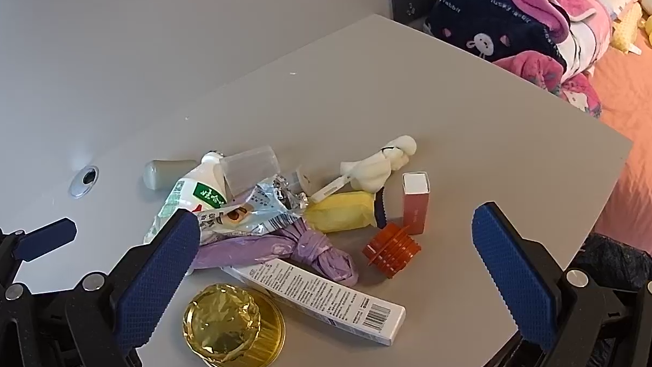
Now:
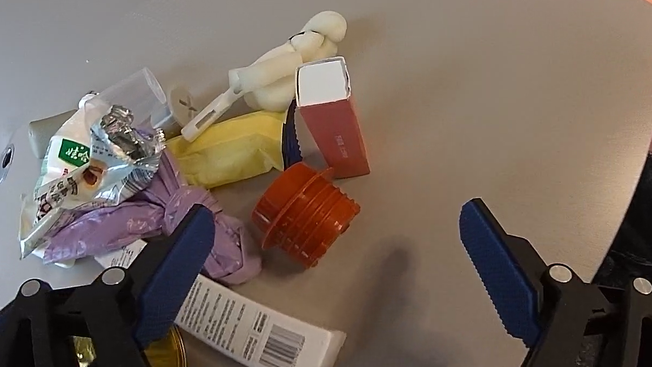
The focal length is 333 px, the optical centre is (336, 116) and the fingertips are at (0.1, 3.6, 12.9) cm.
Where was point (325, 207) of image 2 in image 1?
[405, 246]
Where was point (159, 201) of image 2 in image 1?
[292, 236]
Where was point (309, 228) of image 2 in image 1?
[396, 256]
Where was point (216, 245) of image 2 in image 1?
[335, 264]
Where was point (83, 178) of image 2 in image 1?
[227, 214]
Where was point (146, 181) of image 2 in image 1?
[287, 223]
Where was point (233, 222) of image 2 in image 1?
[342, 253]
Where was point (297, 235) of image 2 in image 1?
[389, 259]
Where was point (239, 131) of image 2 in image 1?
[350, 201]
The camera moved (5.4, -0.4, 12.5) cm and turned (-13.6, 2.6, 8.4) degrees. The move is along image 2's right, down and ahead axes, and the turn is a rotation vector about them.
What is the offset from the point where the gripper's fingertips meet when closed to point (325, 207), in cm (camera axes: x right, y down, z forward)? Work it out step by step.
Match in image 1: (405, 246)
Lens distortion: too large to triangulate
Depth by eye: about 12.2 cm
Right of the camera = (x - centre x) * depth / focal length = (325 - 336) * 12.2 / 333 = -0.4 cm
Down from the camera = (y - centre y) * depth / focal length = (207 - 116) * 12.2 / 333 = 3.3 cm
From the fingertips = (right, down, depth) - fingertips = (-0.4, 3.3, 12.2) - (0.1, 3.6, 12.9) = (-0.5, -0.3, -0.7) cm
Between the fingers? yes
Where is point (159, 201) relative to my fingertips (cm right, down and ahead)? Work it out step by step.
Match in image 1: (292, 236)
Lens distortion: too large to triangulate
Depth by eye: about 15.1 cm
Right of the camera: about -9.2 cm
Down from the camera: about 4.4 cm
From the fingertips = (right, down, depth) - fingertips = (-9.2, 4.4, 15.1) - (0.1, 3.6, 12.9) = (-9.3, 0.8, 2.2) cm
Between the fingers? no
